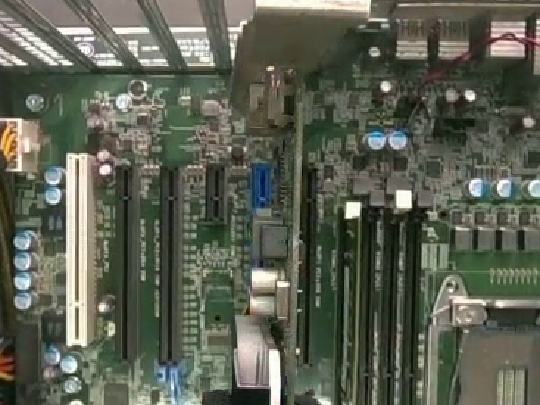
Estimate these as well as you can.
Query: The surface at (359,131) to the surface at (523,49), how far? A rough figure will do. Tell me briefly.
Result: That's roughly 73 millimeters.
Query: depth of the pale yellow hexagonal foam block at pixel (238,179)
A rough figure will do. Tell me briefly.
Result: This photo doesn't show any pale yellow hexagonal foam block.
